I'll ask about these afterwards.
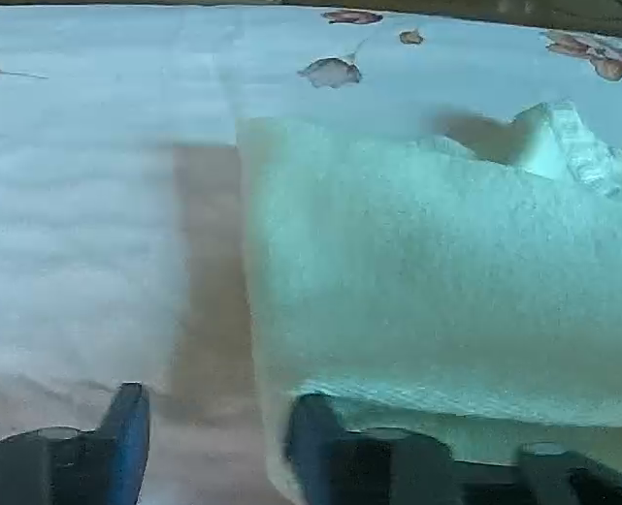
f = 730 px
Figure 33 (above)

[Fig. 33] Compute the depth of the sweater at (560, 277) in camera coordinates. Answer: 21.5 centimeters.
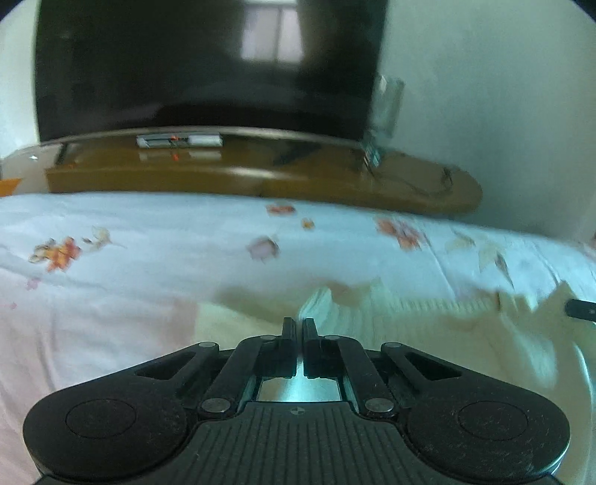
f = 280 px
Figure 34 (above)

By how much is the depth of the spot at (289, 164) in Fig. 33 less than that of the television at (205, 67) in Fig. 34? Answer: 34.1 centimeters.
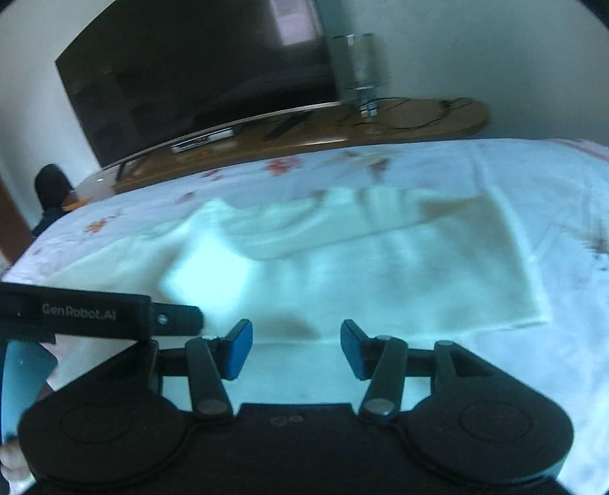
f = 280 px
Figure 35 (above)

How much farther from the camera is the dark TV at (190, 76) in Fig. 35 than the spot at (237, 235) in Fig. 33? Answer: 53.0 centimeters.
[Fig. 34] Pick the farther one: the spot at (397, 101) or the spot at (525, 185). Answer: The spot at (525, 185).
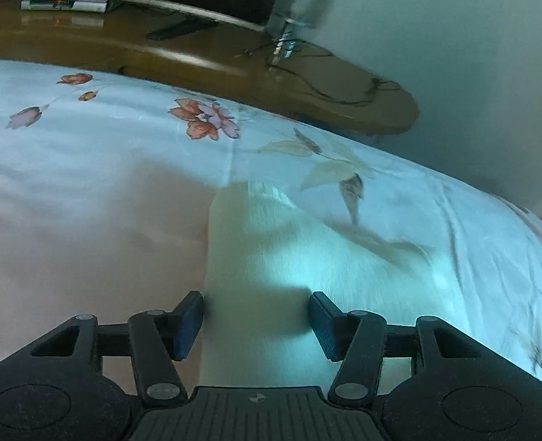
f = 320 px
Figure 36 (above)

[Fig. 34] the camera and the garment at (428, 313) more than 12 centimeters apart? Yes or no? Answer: Yes.
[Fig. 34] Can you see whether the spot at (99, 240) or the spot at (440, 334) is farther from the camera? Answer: The spot at (99, 240).
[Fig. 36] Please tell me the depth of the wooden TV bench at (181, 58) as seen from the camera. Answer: 55.5 centimeters.
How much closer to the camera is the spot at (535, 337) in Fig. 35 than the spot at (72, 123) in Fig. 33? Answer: 14.9 centimeters.
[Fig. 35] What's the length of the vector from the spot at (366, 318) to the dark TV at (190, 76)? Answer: 97.9 centimeters.
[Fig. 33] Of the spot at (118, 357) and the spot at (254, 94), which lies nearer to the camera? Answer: The spot at (118, 357).
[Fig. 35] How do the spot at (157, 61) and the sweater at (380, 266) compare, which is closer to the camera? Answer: The sweater at (380, 266).
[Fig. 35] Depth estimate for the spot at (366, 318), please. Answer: 19.6 centimeters.
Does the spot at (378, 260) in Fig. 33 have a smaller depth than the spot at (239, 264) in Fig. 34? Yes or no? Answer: Yes.
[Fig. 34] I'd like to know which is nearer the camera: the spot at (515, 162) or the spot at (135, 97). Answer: The spot at (135, 97).
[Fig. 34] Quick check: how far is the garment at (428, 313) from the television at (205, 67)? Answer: 75.4 centimeters.
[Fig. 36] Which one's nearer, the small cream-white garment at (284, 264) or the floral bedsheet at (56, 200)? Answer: The small cream-white garment.
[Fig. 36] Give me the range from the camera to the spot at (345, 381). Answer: 6.5 centimeters.
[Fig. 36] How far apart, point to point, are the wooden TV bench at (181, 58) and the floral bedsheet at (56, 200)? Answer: 48.5 centimeters.
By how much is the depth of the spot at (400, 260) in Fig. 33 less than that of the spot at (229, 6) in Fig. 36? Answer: 38.0 centimeters.
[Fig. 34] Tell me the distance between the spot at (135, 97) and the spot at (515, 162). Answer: 148.7 centimeters.
